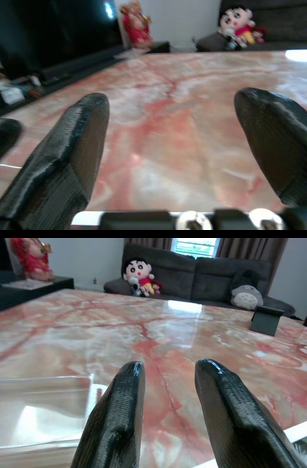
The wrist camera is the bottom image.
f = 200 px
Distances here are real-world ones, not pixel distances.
the point at 181,409 to the point at 10,311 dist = 49.8 cm
the point at 50,383 to the point at 84,371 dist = 4.8 cm
the point at 248,341 to the point at 189,335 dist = 15.0 cm
distance from camera to the point at 10,311 = 48.6 cm
the point at 248,341 camera range = 47.8 cm
